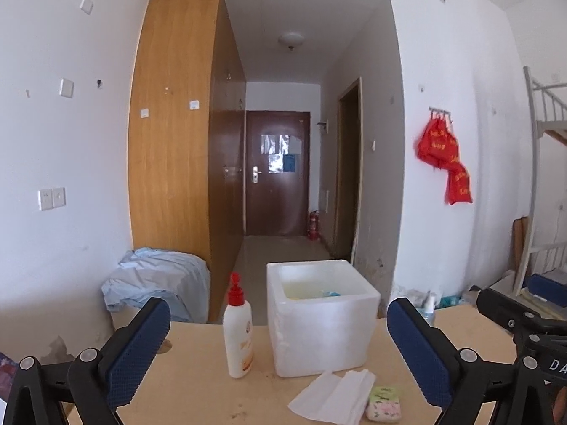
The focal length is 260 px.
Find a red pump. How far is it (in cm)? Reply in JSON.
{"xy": [237, 296], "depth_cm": 39.5}
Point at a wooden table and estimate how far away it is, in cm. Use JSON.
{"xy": [200, 407], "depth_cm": 32.6}
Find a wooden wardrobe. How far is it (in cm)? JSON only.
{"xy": [179, 116], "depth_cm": 149.3}
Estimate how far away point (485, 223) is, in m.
1.618
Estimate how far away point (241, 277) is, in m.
2.629
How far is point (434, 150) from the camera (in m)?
1.370
